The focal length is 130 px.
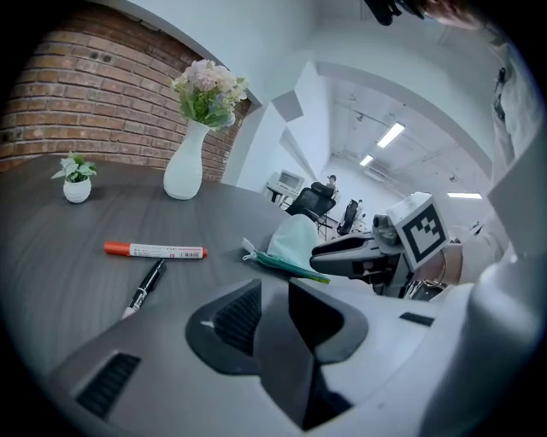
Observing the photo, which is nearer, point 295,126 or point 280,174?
point 295,126

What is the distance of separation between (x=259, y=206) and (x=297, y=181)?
1587mm

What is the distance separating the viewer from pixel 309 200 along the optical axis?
1635 mm

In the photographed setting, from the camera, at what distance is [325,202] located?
1521 millimetres

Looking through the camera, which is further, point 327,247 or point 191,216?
point 191,216

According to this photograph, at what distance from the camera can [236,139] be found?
1.026 meters

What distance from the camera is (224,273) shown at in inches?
6.81

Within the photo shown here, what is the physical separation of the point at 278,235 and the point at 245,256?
0.105m

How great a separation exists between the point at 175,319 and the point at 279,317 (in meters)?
0.122

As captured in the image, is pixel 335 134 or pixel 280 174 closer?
pixel 280 174

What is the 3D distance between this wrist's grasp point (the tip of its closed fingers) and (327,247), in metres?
0.138

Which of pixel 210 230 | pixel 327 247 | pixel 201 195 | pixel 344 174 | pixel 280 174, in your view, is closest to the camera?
pixel 327 247

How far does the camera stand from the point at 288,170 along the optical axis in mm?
2478

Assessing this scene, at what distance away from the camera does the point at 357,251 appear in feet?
0.519

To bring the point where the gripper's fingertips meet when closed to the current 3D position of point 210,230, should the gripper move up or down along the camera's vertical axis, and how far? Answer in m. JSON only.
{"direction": "up", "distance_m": 0.028}

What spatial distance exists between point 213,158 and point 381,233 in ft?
3.766

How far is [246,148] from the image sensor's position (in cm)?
100.1

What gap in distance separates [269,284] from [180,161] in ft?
1.109

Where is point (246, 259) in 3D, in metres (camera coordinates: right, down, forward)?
(-0.050, 0.073, 0.221)

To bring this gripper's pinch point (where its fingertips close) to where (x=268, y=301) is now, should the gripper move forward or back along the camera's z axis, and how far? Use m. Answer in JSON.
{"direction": "forward", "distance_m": 0.051}

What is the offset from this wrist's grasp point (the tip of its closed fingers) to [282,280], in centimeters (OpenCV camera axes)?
(0.6, 5.5, 10.1)

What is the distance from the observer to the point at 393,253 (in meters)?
0.123

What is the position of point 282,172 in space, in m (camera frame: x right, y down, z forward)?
(0.129, -0.741, 2.049)

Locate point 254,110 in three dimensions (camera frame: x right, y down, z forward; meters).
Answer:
(-0.175, -0.931, 0.920)

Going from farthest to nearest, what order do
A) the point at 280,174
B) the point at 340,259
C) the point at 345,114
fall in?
the point at 345,114 → the point at 280,174 → the point at 340,259

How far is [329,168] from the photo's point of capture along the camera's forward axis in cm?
445.3

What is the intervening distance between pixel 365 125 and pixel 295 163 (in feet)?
7.019
